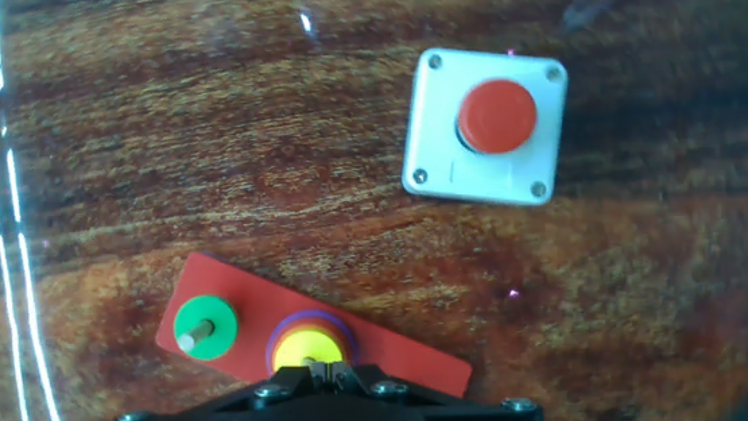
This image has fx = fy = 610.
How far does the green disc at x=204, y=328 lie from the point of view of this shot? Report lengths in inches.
Looks like 12.3 inches.

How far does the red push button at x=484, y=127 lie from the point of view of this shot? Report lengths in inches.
Looks like 10.5 inches.

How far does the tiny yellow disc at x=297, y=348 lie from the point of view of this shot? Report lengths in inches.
Looks like 12.7 inches.

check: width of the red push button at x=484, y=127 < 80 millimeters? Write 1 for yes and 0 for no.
1

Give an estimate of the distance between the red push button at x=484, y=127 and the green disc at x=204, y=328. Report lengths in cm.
It comes to 17.1 centimeters.

